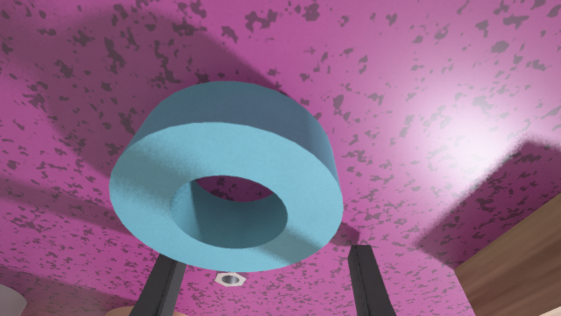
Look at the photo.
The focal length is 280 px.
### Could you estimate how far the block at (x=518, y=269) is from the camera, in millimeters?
Roughly 104 mm from the viewpoint.

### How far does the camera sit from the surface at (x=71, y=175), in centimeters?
It's about 9.2 cm away.

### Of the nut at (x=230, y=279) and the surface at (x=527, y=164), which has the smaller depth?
The surface at (x=527, y=164), by the look of it.

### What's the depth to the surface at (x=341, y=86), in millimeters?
The depth is 71 mm.

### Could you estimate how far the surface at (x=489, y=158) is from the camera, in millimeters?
I'd estimate 86 mm.

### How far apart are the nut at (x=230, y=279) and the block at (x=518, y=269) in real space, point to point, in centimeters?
approx 11.7 cm

